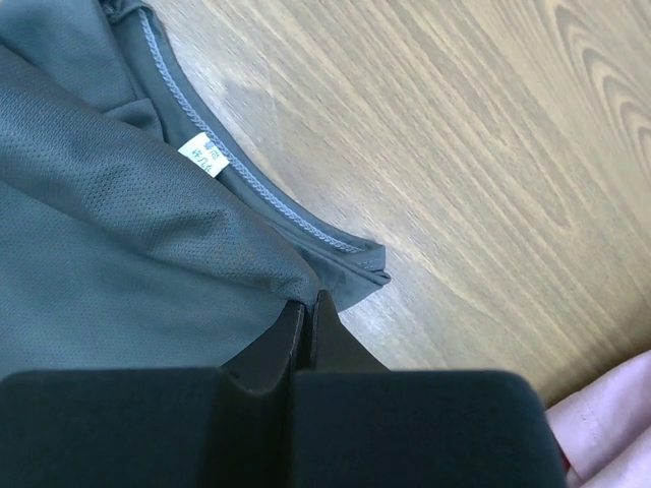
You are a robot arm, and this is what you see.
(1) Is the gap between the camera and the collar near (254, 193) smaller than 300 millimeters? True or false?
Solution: true
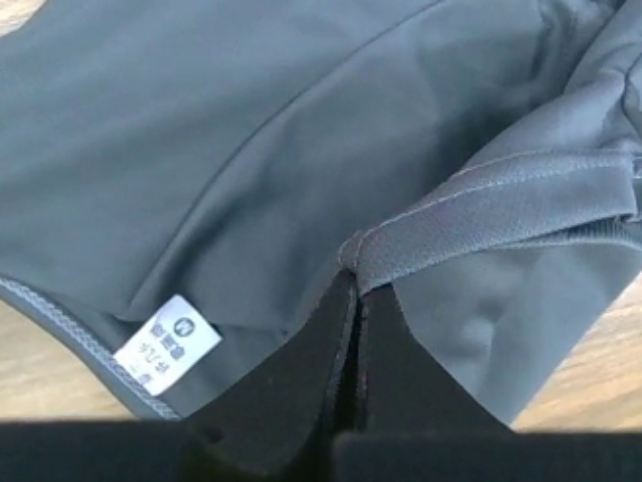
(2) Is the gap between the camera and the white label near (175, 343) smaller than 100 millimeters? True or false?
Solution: false
